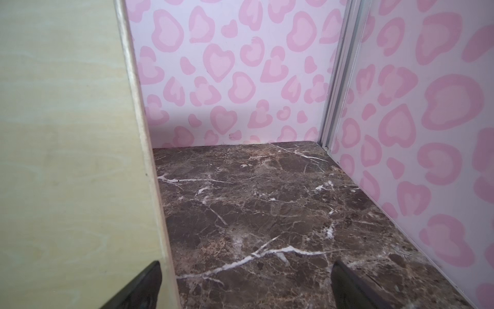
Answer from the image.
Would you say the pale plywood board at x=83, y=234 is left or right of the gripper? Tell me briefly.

Left, judging by the image.

